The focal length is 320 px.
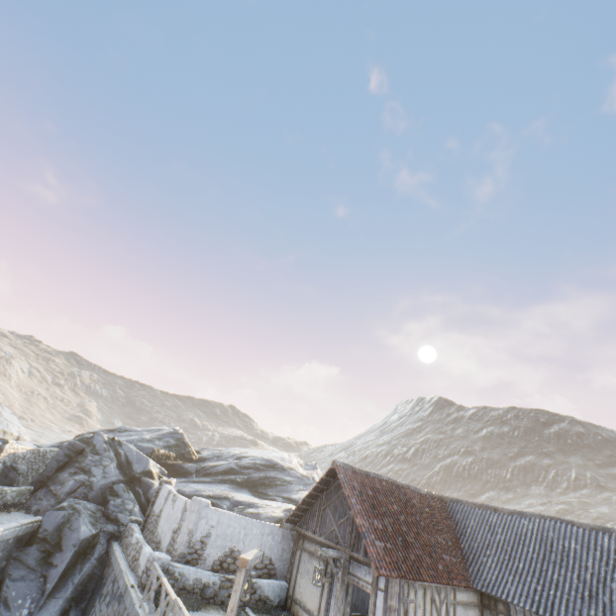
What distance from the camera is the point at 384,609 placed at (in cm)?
1025

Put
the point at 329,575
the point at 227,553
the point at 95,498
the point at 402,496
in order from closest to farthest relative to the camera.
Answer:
1. the point at 329,575
2. the point at 227,553
3. the point at 402,496
4. the point at 95,498

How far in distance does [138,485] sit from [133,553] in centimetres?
636

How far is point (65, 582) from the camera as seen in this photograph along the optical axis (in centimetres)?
1467

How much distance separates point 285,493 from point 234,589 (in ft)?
69.2

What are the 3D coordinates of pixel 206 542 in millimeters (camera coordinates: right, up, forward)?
(-4350, -10141, 13444)

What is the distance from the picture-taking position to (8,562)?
586 inches

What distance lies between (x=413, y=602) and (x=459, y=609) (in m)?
2.69

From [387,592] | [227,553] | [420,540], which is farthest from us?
[227,553]

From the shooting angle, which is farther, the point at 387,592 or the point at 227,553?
the point at 227,553

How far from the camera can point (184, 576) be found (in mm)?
12342

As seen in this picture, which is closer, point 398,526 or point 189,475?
point 398,526

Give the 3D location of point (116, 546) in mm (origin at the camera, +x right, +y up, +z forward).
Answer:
(-9778, -12299, 15987)

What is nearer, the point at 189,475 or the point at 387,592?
the point at 387,592

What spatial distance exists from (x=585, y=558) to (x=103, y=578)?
20.4 metres

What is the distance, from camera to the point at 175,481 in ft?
76.4

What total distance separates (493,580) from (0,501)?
24.0 meters

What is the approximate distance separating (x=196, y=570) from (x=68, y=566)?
7.75 metres

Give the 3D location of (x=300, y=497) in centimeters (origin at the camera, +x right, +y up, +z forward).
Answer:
(-64, -1576, 2582)

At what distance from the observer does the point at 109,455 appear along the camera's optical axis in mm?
20650

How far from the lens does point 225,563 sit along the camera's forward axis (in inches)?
531

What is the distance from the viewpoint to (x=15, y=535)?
48.2 ft

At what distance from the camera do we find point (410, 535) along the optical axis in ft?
41.4
